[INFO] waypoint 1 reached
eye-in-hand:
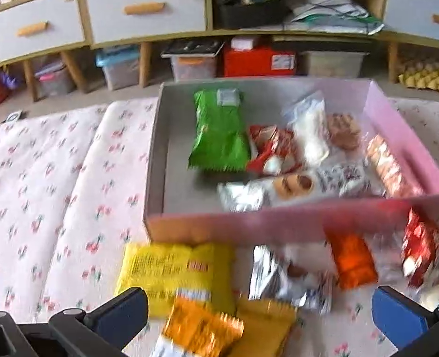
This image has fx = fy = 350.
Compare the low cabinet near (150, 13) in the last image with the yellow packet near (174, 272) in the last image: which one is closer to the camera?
The yellow packet.
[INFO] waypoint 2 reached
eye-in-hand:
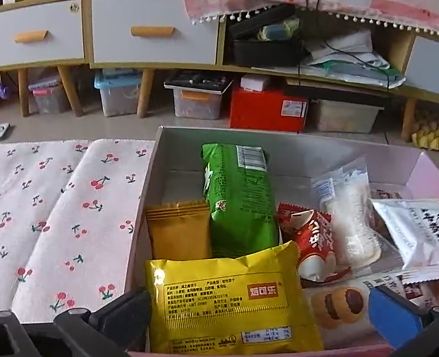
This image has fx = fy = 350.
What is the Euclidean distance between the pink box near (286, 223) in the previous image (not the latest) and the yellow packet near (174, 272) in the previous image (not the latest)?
About 0.09m.
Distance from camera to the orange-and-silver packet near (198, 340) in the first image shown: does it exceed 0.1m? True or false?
True.
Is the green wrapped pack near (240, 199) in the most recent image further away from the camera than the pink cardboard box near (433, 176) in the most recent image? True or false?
False.
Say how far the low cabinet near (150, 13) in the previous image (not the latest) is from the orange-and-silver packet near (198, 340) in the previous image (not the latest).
About 0.99m.
